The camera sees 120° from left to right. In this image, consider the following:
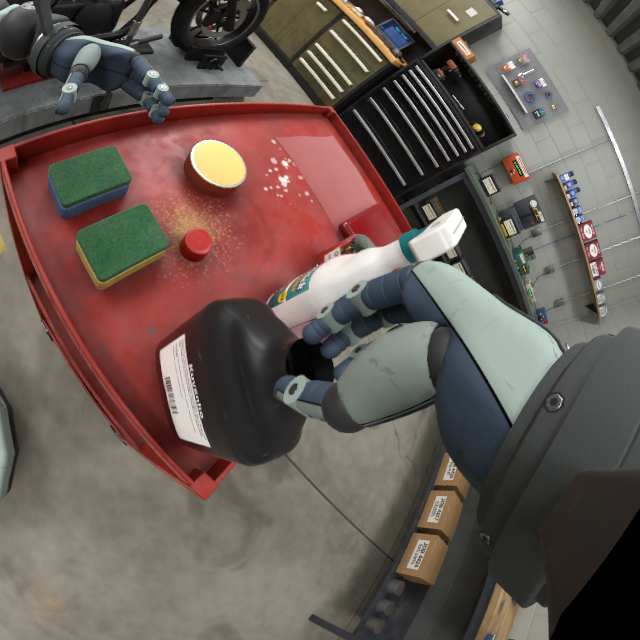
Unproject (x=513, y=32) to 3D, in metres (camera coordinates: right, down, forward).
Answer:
(1.847, -2.744, 1.554)

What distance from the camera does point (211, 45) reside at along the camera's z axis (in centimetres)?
128.3

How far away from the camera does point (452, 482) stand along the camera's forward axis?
61.13 inches

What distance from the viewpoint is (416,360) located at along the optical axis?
7.7cm

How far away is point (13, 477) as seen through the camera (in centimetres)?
54.1

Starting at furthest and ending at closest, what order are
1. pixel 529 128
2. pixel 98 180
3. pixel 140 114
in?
pixel 529 128, pixel 140 114, pixel 98 180

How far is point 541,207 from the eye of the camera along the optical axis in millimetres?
2418

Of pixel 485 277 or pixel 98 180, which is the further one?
pixel 485 277

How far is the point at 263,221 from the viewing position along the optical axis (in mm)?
464

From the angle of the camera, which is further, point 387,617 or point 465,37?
point 465,37

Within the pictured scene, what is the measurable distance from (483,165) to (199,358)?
3342 millimetres

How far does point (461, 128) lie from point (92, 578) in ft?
11.358

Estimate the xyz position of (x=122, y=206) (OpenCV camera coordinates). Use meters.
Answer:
(-0.244, -0.140, 0.306)

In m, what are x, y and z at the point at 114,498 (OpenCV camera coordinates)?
(-0.723, 0.628, 0.778)

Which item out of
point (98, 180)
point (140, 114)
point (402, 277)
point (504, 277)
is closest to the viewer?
point (402, 277)

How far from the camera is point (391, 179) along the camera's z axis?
258.8 centimetres

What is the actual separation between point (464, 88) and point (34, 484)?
396.8cm

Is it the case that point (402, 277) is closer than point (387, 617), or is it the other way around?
point (402, 277)

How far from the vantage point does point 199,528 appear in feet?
3.111

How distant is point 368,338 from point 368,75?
2248 millimetres

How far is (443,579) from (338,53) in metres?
4.241

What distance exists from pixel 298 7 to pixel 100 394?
11.328 feet

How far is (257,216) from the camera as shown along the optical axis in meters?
0.458
